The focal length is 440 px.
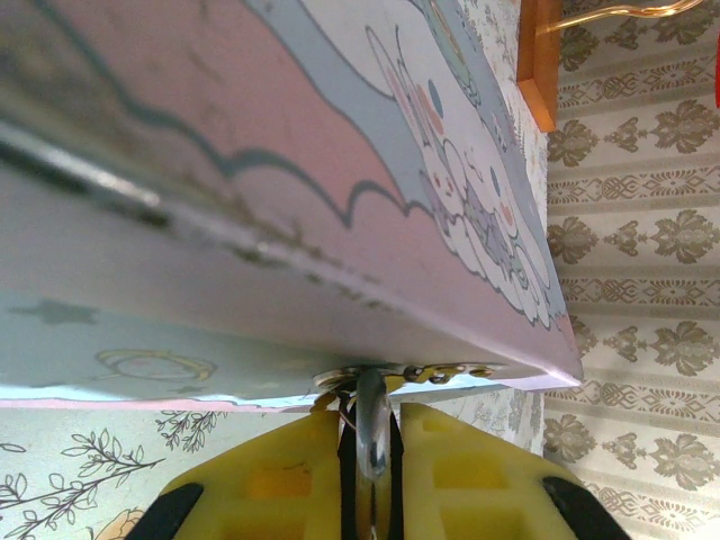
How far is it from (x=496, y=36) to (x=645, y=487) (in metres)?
0.573

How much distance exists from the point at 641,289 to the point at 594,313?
65 mm

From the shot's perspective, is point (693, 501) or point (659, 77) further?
point (659, 77)

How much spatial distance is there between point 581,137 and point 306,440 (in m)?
0.672

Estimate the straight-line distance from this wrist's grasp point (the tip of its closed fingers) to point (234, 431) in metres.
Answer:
0.086

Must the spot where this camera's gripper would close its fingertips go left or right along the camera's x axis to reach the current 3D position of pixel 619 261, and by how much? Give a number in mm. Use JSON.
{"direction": "right", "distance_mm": 344}

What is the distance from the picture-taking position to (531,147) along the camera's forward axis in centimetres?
52.2

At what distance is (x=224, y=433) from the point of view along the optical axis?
156 millimetres

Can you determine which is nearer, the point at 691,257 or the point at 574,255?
the point at 691,257

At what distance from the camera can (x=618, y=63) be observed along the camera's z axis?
0.601 m

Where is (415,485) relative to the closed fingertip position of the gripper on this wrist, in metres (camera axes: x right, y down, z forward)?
(0.006, -0.003, -0.031)

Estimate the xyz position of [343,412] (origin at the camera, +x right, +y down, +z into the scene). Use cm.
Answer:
(-0.4, 2.7, 8.4)

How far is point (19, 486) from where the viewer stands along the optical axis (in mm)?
106

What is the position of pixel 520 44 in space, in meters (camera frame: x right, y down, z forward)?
(0.171, -0.247, 0.475)

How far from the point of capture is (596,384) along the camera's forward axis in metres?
0.595

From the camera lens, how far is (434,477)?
65 millimetres

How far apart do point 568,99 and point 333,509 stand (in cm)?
70.9

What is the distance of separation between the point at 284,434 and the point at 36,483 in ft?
0.255

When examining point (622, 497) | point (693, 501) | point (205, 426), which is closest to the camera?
point (205, 426)

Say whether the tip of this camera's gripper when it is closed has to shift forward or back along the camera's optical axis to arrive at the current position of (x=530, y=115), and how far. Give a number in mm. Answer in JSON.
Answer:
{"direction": "forward", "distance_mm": 423}

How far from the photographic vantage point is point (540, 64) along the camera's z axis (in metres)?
0.489

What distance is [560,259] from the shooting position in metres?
0.631

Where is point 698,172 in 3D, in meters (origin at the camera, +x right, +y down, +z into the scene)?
(0.420, -0.123, 0.545)

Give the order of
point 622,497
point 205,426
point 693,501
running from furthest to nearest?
1. point 622,497
2. point 693,501
3. point 205,426

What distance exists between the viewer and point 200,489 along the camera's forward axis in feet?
0.204

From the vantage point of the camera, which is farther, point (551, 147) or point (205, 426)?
point (551, 147)

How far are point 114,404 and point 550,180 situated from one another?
652mm
